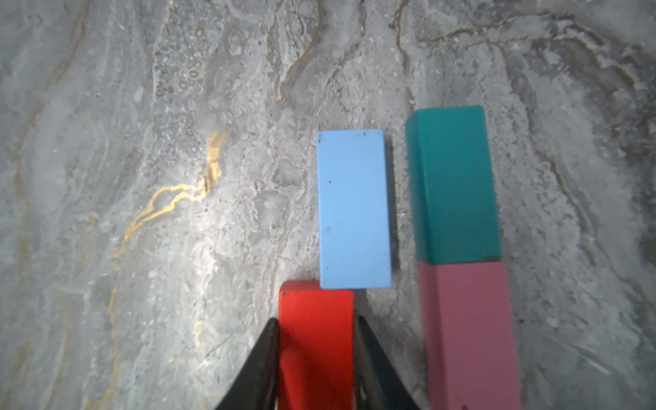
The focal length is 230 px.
> Kindly provide the distance between the pink block at (468, 334) and the red block at (316, 341).
57 millimetres
> How far is the red block at (316, 341) from where the picture was taken?
85 millimetres
> What depth does the camera see the pink block at (468, 334) at?
86 millimetres
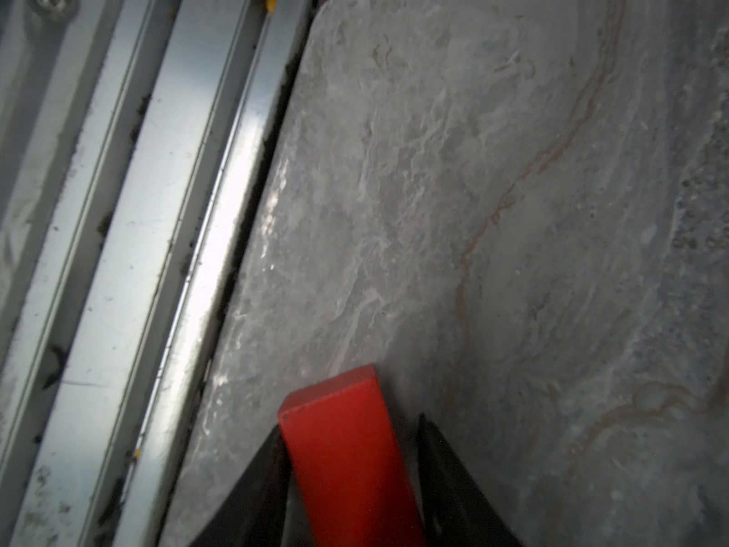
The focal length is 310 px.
> Kindly provide the distance between the red block at (345, 455) and the table at (549, 189).
99 millimetres
> How far is the red block at (345, 455) from where the picture was taken?
80 millimetres
> What depth does the camera see point (594, 155) at?
104 millimetres
